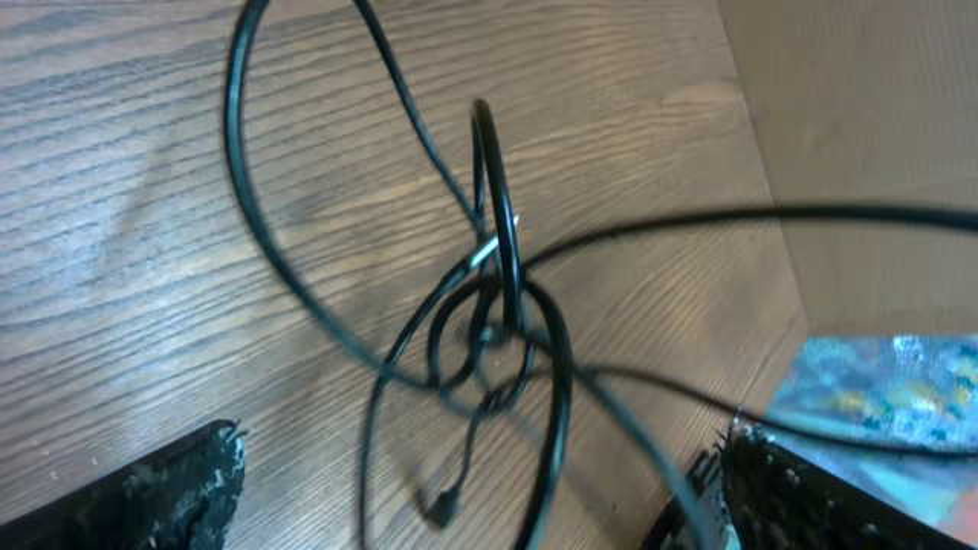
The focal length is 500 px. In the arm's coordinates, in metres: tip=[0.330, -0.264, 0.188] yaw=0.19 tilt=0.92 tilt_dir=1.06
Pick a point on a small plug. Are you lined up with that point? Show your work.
Small plug: pixel (443, 511)
Going straight down, the gripper lands at: (227, 403)
Gap right in the picture ≈ 0.134 m
Gap up in the picture ≈ -0.071 m
Picture right, in the arm's axes = (cos(yaw), sin(yaw)) = (cos(0.19), sin(0.19)) = (0.982, 0.189)
Picture up, in the arm's axes = (-sin(yaw), cos(yaw)) = (-0.189, 0.982)
Move = gap right · picture right + gap up · picture up = 0.134 · (0.982, 0.189) + (-0.071) · (-0.189, 0.982) = (0.145, -0.044) m
New position = tip + move = (0.330, -0.264) + (0.145, -0.044) = (0.475, -0.308) m
Distance to move = √(0.145² + (-0.044)²) = 0.152 m
Lined up (within 0.02 m)? 0.152 ≥ 0.02, so no
